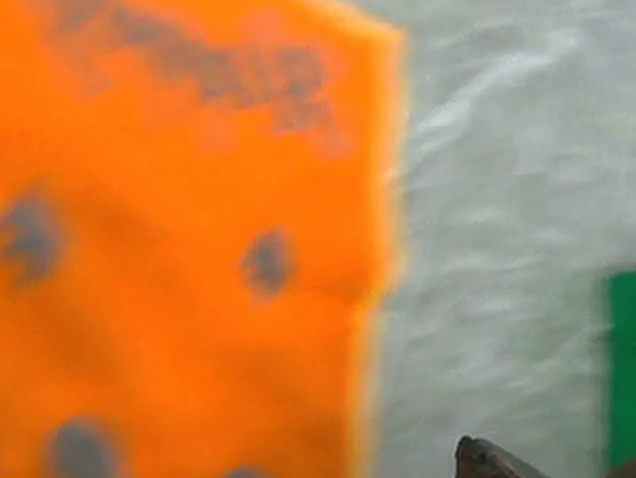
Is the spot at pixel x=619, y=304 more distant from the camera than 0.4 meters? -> yes
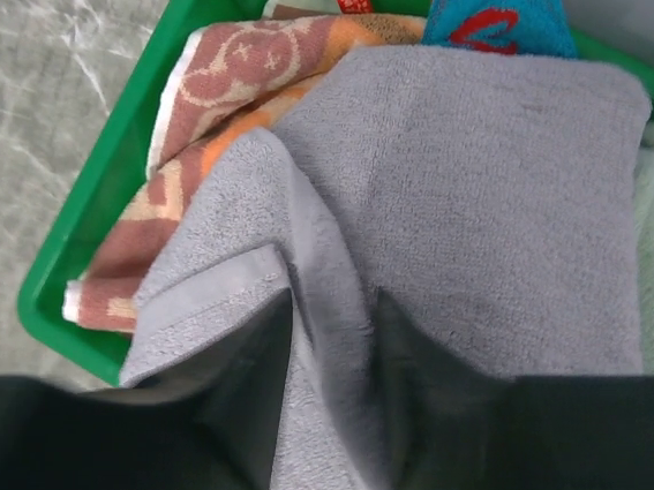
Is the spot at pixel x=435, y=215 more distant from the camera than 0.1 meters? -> yes
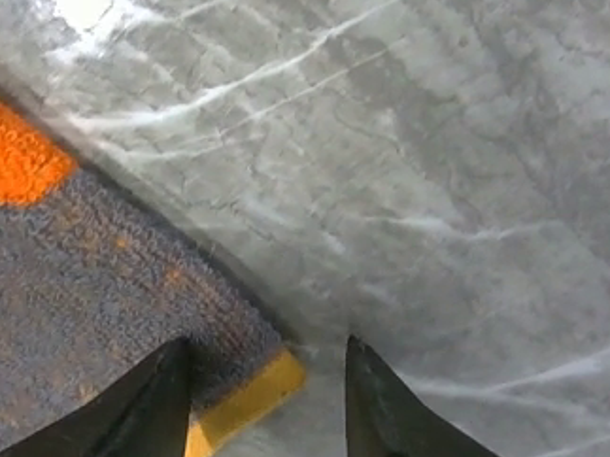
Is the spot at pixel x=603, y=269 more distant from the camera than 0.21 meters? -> no
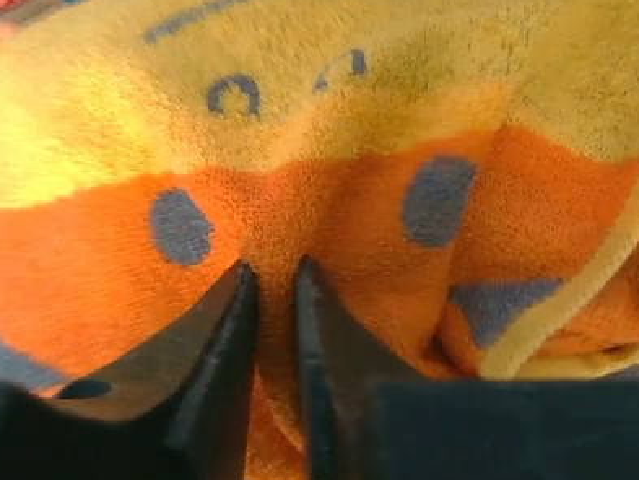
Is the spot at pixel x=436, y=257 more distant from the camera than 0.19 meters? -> no
